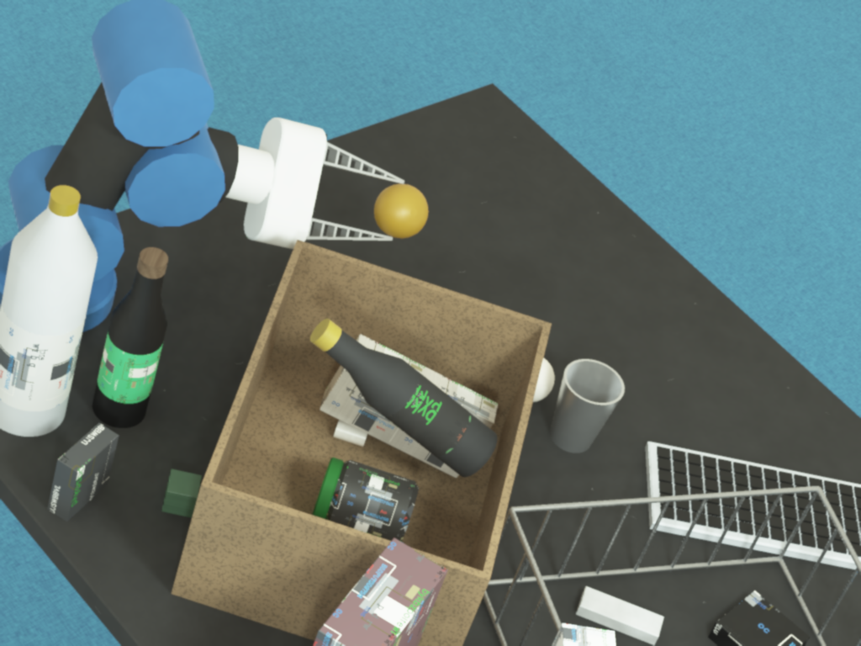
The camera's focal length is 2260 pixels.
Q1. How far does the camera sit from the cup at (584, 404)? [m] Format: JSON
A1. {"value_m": 2.57}

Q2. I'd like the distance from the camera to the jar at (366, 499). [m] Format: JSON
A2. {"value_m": 2.40}

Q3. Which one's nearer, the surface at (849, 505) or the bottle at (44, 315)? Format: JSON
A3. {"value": "bottle at (44, 315)"}

